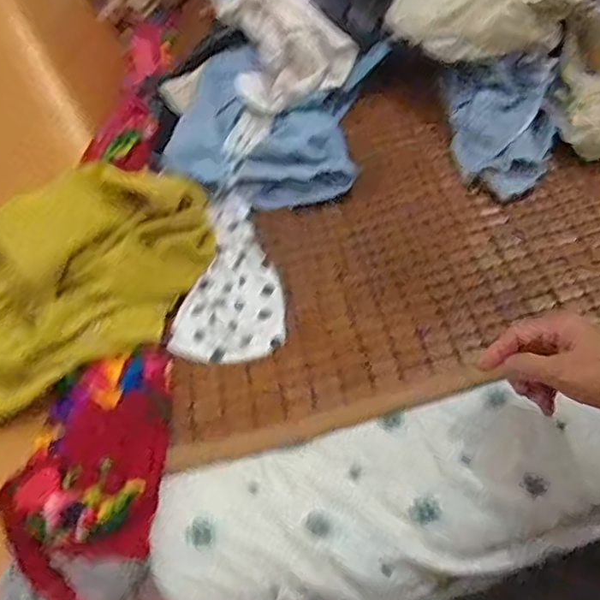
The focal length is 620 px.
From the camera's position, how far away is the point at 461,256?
2.090 ft

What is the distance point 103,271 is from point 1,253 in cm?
10.5

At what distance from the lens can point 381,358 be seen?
590mm

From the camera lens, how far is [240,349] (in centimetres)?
62.6

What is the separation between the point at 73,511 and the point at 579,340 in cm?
41.5

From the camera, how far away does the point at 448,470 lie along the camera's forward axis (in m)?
0.535

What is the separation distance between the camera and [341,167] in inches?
28.11

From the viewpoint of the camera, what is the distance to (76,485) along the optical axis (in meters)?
0.563

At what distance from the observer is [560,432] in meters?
0.536

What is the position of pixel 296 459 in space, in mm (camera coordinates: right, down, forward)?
(0, 138, 554)

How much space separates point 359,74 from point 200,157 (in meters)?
0.225

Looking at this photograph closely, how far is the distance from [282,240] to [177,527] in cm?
31.2

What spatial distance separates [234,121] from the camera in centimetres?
78.1

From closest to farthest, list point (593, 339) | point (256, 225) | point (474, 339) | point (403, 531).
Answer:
point (593, 339)
point (403, 531)
point (474, 339)
point (256, 225)

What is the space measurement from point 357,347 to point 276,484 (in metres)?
0.145

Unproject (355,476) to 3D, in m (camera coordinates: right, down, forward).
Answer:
(0.050, 0.151, 0.542)

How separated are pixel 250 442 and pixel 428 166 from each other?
14.30 inches

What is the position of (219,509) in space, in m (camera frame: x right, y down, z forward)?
(-0.064, 0.174, 0.541)

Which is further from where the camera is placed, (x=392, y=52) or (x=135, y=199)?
(x=392, y=52)

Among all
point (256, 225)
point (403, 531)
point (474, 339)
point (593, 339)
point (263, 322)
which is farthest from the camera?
point (256, 225)

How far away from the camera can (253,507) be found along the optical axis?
540 millimetres

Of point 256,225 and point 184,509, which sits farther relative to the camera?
point 256,225
